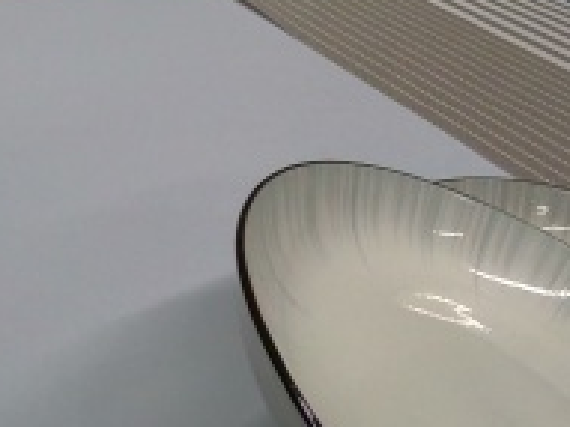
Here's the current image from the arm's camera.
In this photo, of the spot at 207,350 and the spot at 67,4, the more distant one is the spot at 67,4.
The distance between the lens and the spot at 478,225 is 26.4 cm.
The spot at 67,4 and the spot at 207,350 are 29.4 cm apart.
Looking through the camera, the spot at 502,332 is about 24.8 cm away.
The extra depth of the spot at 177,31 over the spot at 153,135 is 9.5 cm.
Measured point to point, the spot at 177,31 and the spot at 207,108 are 9.6 cm apart.
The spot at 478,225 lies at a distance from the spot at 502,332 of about 4.2 cm.
